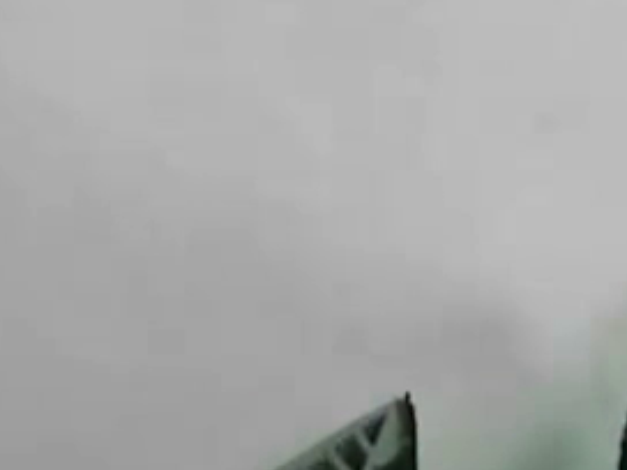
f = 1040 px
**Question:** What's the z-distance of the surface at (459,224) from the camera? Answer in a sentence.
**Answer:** I'd estimate 14.9 cm.

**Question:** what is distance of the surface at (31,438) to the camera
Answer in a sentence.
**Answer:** The surface at (31,438) sits about 16.7 cm away.

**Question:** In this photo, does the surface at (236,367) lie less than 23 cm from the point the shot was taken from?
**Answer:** yep

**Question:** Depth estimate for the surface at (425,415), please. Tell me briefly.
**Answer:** Around 15.5 cm.

